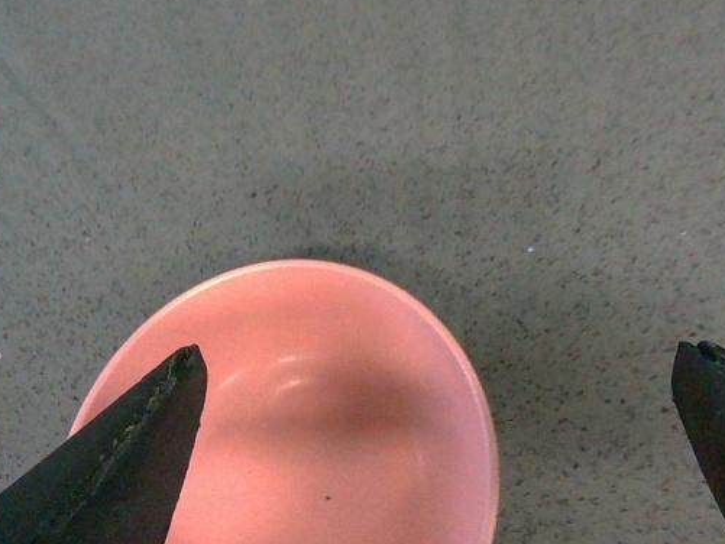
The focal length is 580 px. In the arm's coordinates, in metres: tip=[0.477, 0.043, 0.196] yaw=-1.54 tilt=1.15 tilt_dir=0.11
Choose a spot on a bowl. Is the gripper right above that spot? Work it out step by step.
Bowl: pixel (288, 455)
Where the gripper would land: (457, 504)
Offset right in the picture ≈ -0.066 m
Offset up in the picture ≈ 0.020 m
Picture right, in the arm's axes = (cos(yaw), sin(yaw)) = (cos(-1.54), sin(-1.54)) = (0.031, -1.000)
Picture up, in the arm's axes = (-sin(yaw), cos(yaw)) = (1.000, 0.031)
Move = offset right × picture right + offset up × picture up = -0.066 × (0.031, -1.000) + 0.020 × (1.000, 0.031) = (0.018, 0.067) m
Target = tip + move = (0.477, 0.043) + (0.018, 0.067) = (0.495, 0.110) m
Length of the move = √(0.018² + 0.067²) = 0.069 m
Lined up (within 0.02 m)? 0.069 ≥ 0.02, so no
